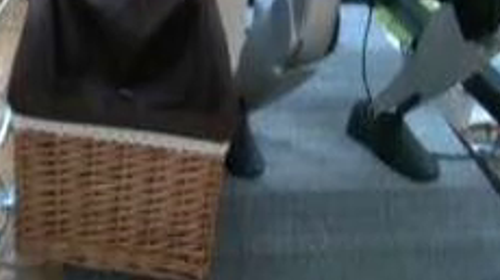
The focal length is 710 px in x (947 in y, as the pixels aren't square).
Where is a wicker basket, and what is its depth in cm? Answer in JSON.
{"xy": [118, 146], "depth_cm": 98.9}
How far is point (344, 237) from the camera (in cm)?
116.5
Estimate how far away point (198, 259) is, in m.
1.07
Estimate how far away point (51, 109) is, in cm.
96.1
